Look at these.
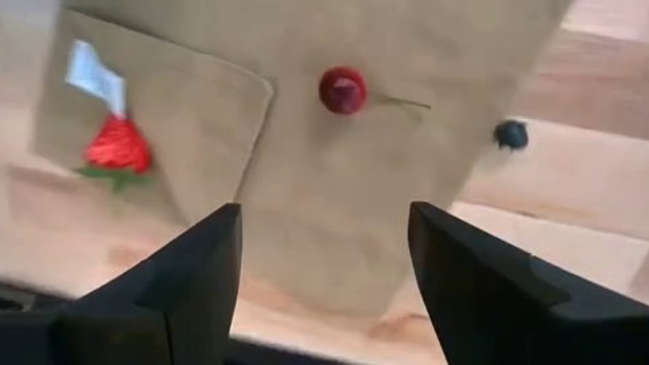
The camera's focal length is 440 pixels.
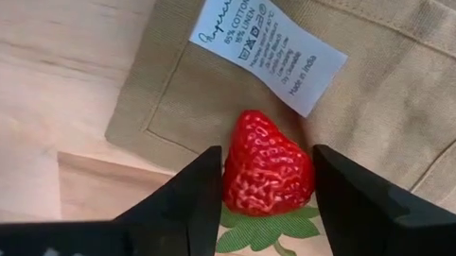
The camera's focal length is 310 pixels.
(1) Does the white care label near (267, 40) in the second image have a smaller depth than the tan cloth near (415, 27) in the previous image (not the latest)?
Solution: Yes
